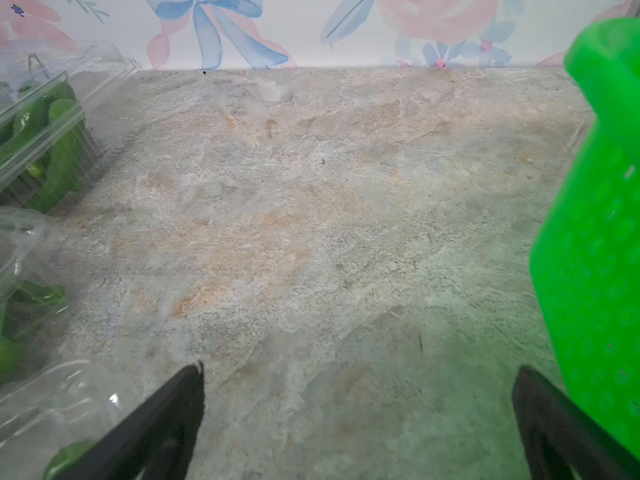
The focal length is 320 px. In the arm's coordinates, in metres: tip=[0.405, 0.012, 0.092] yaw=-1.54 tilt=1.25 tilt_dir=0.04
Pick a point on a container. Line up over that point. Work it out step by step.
Container: at (18, 146)
Where the gripper would land: (369, 442)
Error right in the picture ≈ -0.232 m
Error up in the picture ≈ 0.140 m
Picture right, in the arm's axes = (cos(yaw), sin(yaw)) = (cos(-1.54), sin(-1.54)) = (0.031, -1.000)
Picture up, in the arm's axes = (-sin(yaw), cos(yaw)) = (1.000, 0.031)
Move = error right · picture right + error up · picture up = -0.232 · (0.031, -1.000) + 0.140 · (1.000, 0.031) = (0.133, 0.236) m
Target = tip + move = (0.405, 0.012) + (0.133, 0.236) = (0.538, 0.248) m
Distance to move = √(0.133² + 0.236²) = 0.271 m
Lined up before moving (within 0.02 m)? 0.271 ≥ 0.02, so no
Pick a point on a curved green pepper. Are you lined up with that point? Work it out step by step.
Curved green pepper: at (65, 151)
Where the gripper would land: (369, 442)
Error right in the picture ≈ -0.226 m
Error up in the picture ≈ 0.160 m
Picture right, in the arm's axes = (cos(yaw), sin(yaw)) = (cos(-1.54), sin(-1.54)) = (0.031, -1.000)
Picture up, in the arm's axes = (-sin(yaw), cos(yaw)) = (1.000, 0.031)
Move = error right · picture right + error up · picture up = -0.226 · (0.031, -1.000) + 0.160 · (1.000, 0.031) = (0.153, 0.231) m
Target = tip + move = (0.405, 0.012) + (0.153, 0.231) = (0.558, 0.243) m
Distance to move = √(0.153² + 0.231²) = 0.277 m
Lined up (within 0.02 m)? 0.277 ≥ 0.02, so no
